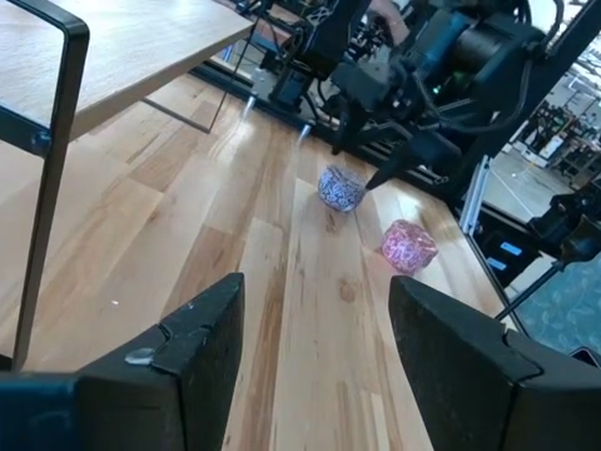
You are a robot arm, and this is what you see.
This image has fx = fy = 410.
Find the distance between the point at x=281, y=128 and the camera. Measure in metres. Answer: 0.680
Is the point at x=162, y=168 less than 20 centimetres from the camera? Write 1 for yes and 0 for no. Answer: 0
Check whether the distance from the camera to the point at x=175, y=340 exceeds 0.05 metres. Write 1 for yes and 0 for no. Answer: 1
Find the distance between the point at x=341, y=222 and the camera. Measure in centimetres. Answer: 51.0
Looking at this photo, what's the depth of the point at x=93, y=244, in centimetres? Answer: 28.8
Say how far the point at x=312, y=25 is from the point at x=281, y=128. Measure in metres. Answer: 0.164
